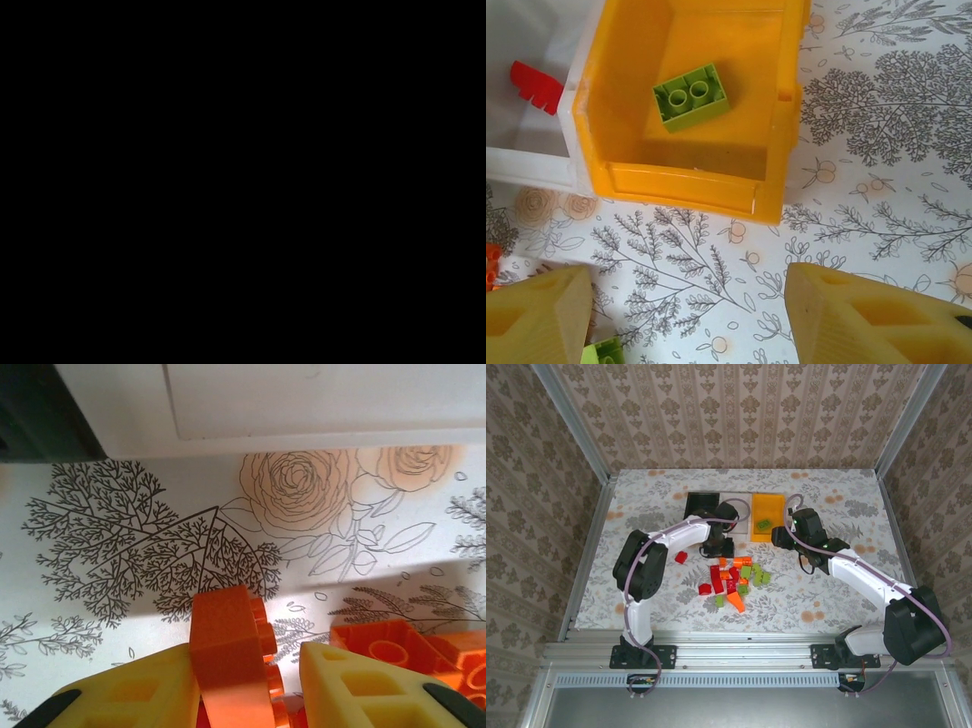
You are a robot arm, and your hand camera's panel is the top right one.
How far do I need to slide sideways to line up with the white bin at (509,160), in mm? Left 124 millimeters
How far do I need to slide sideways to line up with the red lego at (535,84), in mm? Left 116 millimeters
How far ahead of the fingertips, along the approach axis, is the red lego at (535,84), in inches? 8.1 inches
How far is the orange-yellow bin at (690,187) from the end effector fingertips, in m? 0.115 meters
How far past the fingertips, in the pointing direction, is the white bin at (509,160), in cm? 15.4 centimeters
